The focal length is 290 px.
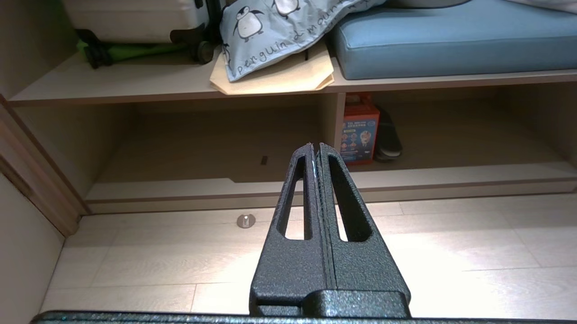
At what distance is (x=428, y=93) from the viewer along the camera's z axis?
1.237m

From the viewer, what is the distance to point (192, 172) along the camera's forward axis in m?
1.001

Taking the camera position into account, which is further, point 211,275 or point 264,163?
point 264,163

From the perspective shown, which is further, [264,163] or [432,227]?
[264,163]

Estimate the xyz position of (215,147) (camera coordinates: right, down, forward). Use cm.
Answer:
(-27.5, -6.5, 108.5)

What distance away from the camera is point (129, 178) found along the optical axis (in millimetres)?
984

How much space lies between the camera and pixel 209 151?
3.509 ft

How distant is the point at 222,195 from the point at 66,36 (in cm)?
66.8

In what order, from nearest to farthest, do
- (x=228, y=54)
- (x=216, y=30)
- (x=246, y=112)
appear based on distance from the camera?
(x=228, y=54) < (x=216, y=30) < (x=246, y=112)

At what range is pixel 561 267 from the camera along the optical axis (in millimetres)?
786

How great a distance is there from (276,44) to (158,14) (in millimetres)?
295

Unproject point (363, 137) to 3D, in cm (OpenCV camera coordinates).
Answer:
(23.1, -8.8, 92.7)

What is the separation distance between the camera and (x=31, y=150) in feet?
2.530

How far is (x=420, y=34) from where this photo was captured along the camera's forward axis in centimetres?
66.8

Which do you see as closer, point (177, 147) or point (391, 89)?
point (391, 89)

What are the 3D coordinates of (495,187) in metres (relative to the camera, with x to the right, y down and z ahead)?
(0.656, 0.072, 0.935)

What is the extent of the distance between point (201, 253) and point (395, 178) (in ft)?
2.097

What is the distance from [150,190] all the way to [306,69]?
2.049 feet

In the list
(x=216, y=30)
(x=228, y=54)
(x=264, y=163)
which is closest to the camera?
(x=228, y=54)

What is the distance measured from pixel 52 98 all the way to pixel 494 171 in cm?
126.9

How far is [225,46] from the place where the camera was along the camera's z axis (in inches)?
30.80

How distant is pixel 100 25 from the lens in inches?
29.30

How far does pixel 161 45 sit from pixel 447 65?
75.2 centimetres
